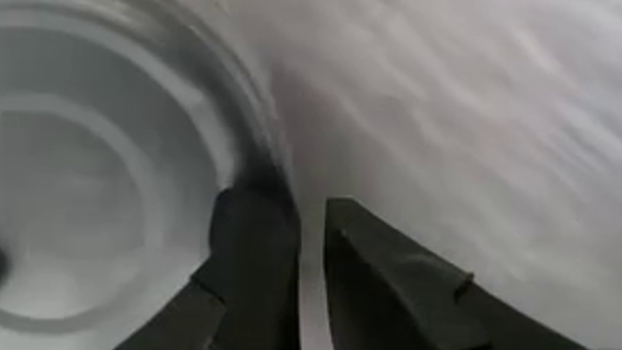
the depth at the spot at (381, 126) in mm?
Answer: 132
the depth at the spot at (557, 166) in mm?
Answer: 117
the depth at the spot at (219, 266) in mm?
Answer: 77
the depth at the spot at (385, 94) in mm?
Answer: 132
the depth at the spot at (563, 64) in mm?
Answer: 116
the depth at the spot at (391, 81) in mm?
Answer: 132
What's the range from the camera to the spot at (164, 202) in mm?
Answer: 119
Distance, the spot at (391, 81) to the spot at (557, 166) in mm?
Answer: 33
